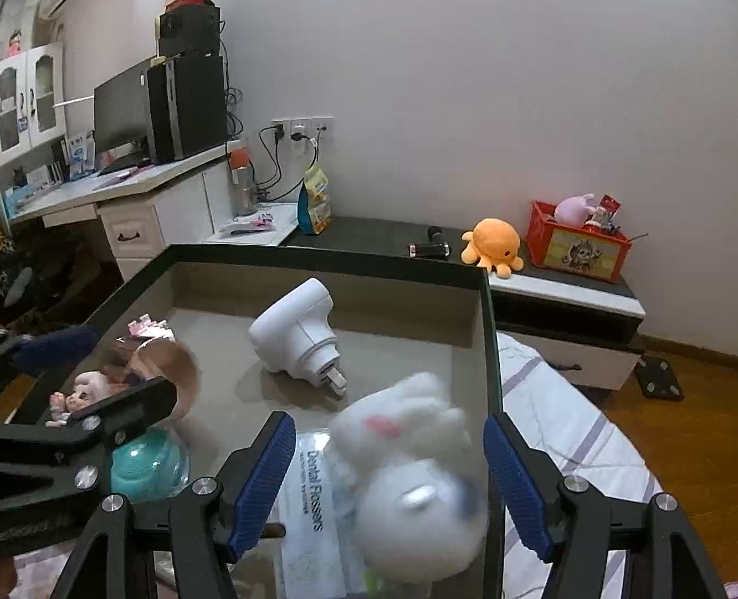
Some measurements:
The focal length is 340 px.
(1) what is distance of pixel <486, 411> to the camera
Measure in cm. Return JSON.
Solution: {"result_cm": 15.4}
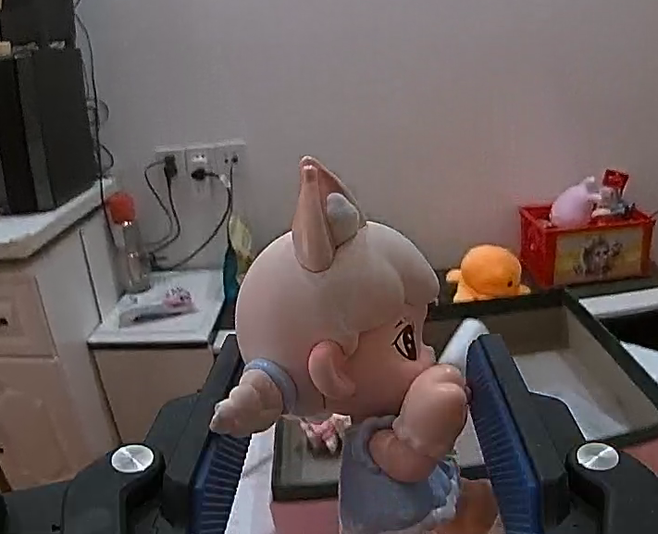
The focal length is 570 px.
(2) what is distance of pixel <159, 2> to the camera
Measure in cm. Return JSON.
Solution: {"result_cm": 132.4}
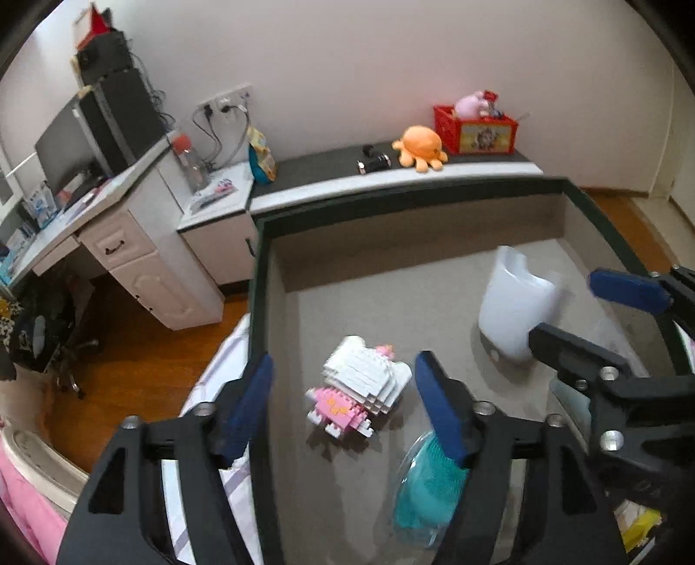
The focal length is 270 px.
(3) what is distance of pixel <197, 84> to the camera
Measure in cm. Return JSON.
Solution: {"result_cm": 72.7}
